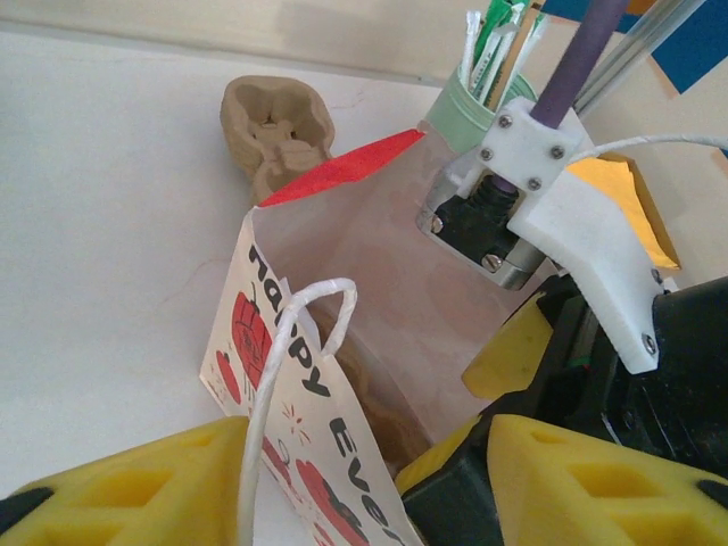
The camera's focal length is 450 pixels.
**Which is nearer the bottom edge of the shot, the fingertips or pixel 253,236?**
the fingertips

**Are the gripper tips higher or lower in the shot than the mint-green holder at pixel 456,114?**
lower

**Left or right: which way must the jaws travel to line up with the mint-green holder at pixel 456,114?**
right

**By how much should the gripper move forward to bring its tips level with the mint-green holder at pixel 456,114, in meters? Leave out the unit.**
0.433

